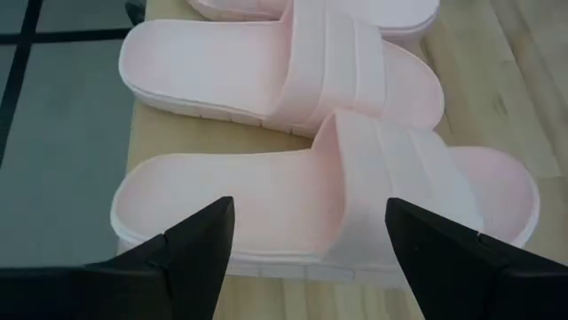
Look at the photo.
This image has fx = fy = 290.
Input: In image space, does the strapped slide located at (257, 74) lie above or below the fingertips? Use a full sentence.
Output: In the image, the strapped slide located at (257, 74) is above the fingertips.
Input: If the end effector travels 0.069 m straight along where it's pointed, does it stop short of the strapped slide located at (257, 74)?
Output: yes
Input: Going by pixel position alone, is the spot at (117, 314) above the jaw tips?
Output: No.
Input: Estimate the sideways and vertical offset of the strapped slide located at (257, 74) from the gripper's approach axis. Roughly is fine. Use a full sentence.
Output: To line the gripper up with the strapped slide located at (257, 74) in its own frame, it should move 3 cm left and 4 cm up.
